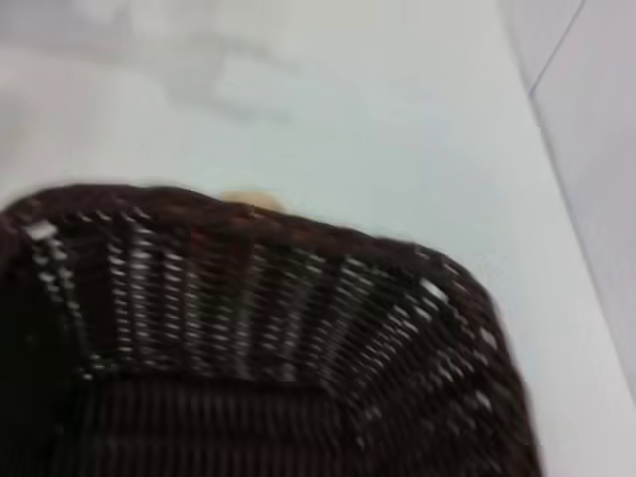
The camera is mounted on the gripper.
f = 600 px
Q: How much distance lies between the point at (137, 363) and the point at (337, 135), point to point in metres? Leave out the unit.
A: 0.238
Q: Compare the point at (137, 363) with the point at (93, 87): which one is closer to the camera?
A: point at (137, 363)
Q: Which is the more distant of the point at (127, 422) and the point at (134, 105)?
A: point at (134, 105)
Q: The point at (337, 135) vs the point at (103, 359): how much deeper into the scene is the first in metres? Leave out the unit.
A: 0.145
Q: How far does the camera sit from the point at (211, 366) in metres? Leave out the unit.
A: 0.350
